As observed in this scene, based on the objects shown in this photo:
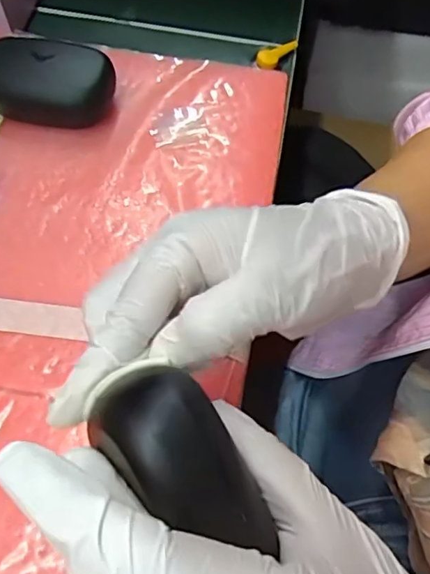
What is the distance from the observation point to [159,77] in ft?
1.312

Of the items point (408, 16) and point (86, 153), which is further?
point (408, 16)

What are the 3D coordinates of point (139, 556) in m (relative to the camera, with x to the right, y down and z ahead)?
(-0.017, 0.060, 0.121)

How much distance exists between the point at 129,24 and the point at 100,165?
0.497 ft

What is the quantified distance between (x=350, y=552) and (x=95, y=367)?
9.9cm

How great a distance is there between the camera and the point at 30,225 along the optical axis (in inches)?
13.33

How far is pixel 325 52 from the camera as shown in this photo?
89.7cm

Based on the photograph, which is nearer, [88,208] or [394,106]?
[88,208]

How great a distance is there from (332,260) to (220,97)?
23.1 centimetres

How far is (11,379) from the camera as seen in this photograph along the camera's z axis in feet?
0.962

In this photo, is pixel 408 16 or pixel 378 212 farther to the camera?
pixel 408 16

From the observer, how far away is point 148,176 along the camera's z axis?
35.9cm

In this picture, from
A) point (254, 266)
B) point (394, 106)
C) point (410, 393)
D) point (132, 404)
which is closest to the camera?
point (132, 404)

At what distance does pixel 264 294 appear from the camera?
0.184 meters

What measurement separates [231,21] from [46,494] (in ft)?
1.355

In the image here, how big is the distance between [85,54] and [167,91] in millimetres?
61

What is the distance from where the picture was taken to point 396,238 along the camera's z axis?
232 mm

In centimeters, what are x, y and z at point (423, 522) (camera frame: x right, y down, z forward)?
(9.5, 10.7, 24.4)

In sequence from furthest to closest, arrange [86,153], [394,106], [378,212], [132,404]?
[394,106] → [86,153] → [378,212] → [132,404]

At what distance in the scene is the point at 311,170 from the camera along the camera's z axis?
52.5 cm

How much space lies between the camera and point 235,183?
0.358 m

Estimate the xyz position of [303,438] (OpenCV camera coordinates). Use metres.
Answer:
(0.068, 0.116, 0.414)

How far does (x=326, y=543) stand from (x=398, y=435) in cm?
11.9
